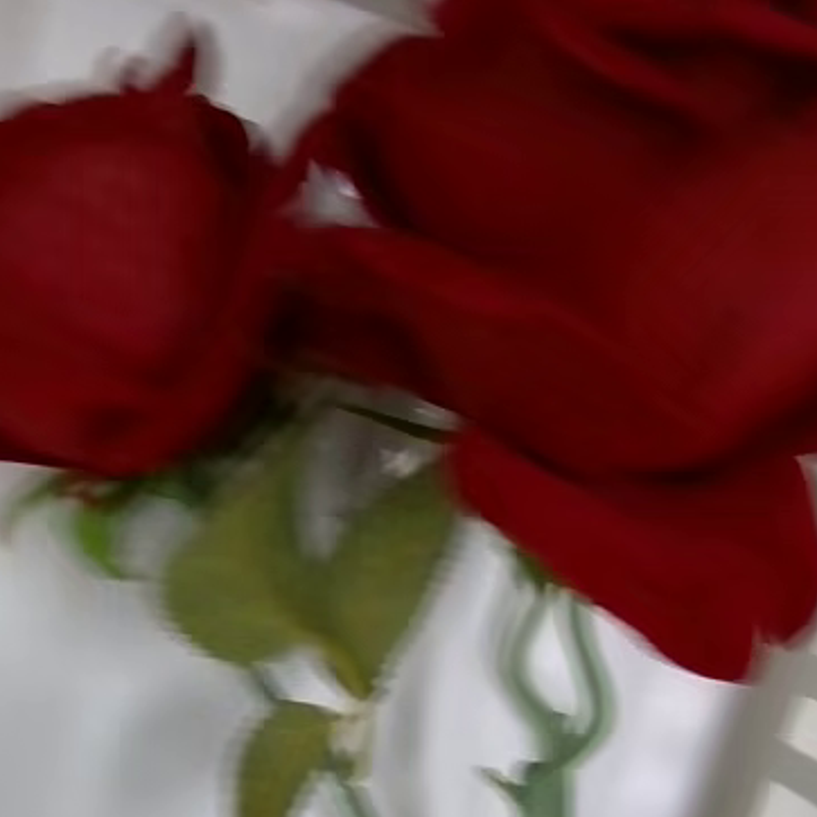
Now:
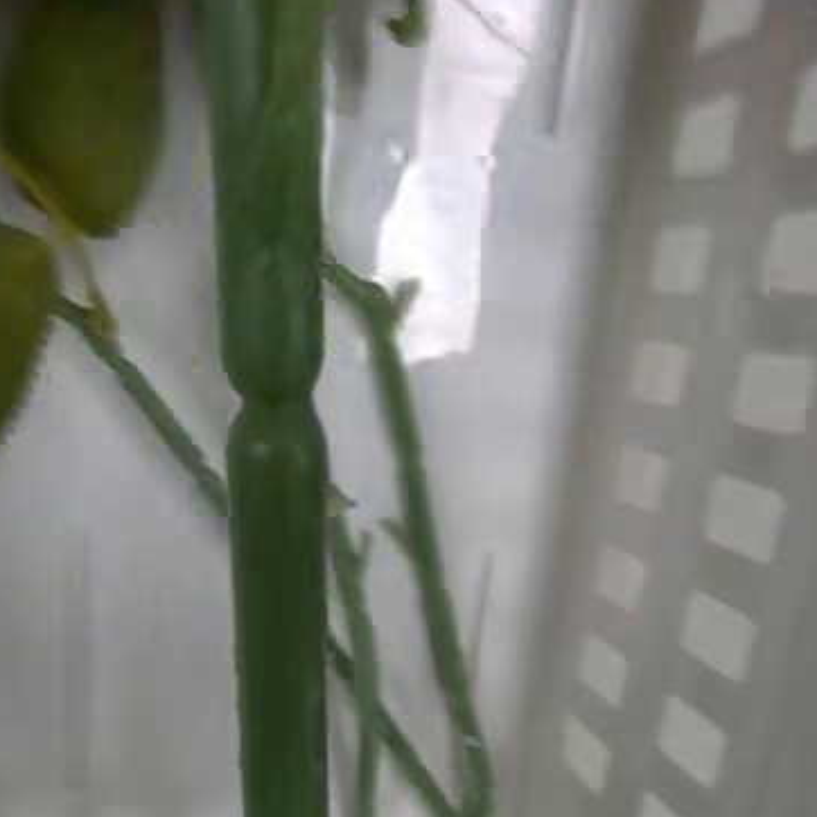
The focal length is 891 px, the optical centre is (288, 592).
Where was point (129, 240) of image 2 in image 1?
hidden
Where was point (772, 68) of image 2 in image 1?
out of view
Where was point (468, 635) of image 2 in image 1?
out of view
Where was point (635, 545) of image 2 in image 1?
out of view
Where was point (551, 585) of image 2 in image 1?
out of view
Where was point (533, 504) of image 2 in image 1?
out of view
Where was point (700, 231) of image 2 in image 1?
out of view
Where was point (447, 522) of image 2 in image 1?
out of view
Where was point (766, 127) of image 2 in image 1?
out of view
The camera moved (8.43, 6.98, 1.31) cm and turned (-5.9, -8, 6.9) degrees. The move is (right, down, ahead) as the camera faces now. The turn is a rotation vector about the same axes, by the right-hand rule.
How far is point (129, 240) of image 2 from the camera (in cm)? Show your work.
In image 1: hidden, so can't triangulate
Depth by eye: about 20.7 cm
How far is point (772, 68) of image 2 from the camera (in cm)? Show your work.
In image 1: out of view, so can't triangulate
Depth by eye: about 17.0 cm
